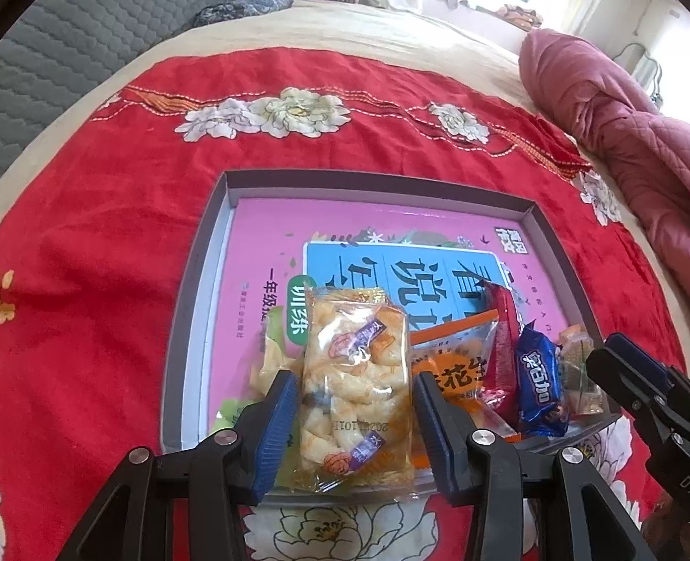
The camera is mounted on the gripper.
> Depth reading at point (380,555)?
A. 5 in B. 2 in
A.
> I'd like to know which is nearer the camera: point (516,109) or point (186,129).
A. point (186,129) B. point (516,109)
A.
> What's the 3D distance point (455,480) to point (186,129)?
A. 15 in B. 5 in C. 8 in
A.
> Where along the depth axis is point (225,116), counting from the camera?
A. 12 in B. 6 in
A.
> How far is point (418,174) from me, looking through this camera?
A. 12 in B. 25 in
A.
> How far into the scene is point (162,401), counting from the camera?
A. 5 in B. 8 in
A.
